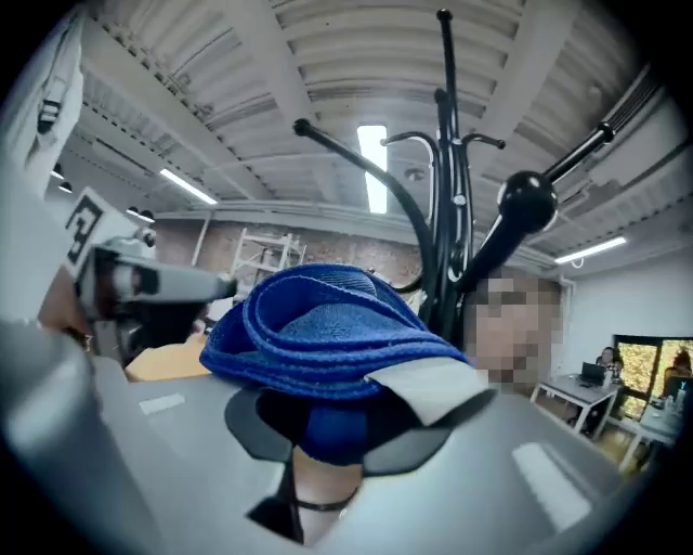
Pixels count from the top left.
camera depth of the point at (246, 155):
1.80 m.
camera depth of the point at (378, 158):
1.03 m.
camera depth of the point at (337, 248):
2.59 m.
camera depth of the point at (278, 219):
2.85 m.
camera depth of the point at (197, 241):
3.04 m.
